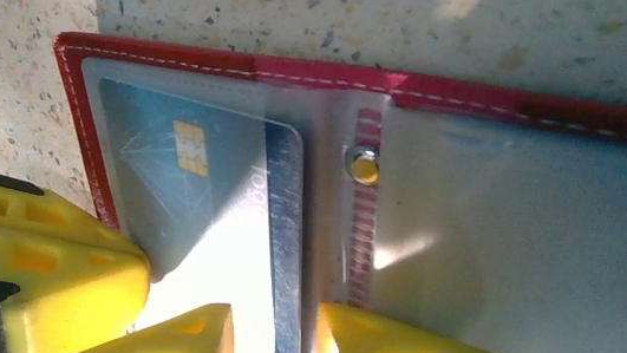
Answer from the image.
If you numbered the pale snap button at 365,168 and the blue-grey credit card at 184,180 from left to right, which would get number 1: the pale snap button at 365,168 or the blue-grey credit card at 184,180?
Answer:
the blue-grey credit card
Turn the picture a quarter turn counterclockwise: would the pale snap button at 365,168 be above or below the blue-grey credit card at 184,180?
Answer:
above
